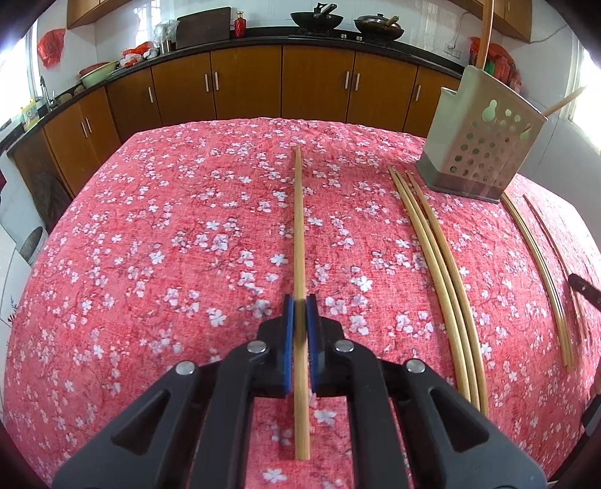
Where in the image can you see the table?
(112, 263)
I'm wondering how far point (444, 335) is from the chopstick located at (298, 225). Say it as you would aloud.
Thirteen centimetres
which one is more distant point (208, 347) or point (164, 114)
Point (164, 114)
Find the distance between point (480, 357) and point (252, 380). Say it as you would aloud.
Fourteen centimetres
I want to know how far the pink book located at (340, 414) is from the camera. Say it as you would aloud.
No pink book in view
